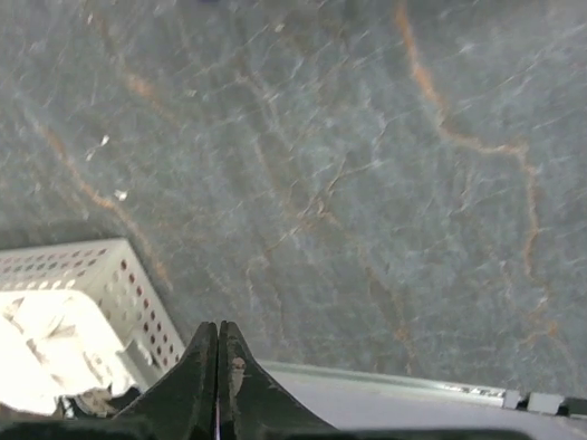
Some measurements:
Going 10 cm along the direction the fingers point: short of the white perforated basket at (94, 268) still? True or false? true
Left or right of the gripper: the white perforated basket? Left for the white perforated basket.
